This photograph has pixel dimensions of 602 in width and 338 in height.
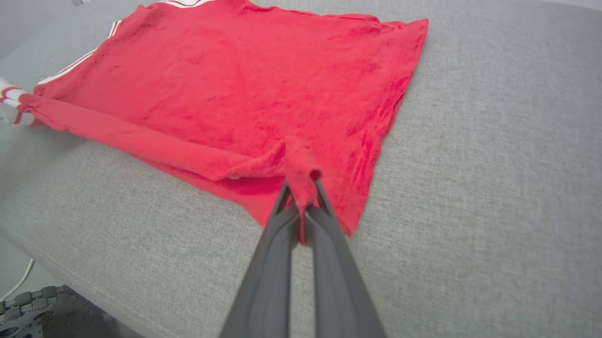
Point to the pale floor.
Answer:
[12,249]

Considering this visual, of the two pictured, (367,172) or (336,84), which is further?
(336,84)

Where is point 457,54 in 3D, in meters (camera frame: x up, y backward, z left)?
(0.115, -0.231, -0.163)

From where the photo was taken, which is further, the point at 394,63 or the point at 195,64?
the point at 195,64

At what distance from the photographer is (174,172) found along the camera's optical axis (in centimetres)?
20.5

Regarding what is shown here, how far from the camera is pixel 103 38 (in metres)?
0.353

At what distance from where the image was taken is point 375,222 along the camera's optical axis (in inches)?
6.44

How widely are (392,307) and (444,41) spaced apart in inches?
10.50

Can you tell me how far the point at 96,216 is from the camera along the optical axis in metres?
0.205

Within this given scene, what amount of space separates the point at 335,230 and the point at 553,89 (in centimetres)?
27.1

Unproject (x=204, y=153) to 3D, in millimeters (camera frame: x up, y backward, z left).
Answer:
(11, -197, 82)

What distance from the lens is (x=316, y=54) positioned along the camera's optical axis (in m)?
0.252

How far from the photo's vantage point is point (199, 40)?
0.986 ft

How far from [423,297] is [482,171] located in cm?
10.3

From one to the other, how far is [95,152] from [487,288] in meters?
0.357

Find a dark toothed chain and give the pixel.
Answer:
(33,312)

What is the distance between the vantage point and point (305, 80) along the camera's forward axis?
0.233 meters

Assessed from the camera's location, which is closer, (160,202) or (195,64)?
(160,202)

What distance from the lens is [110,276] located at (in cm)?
18.2

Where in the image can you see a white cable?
[27, 272]
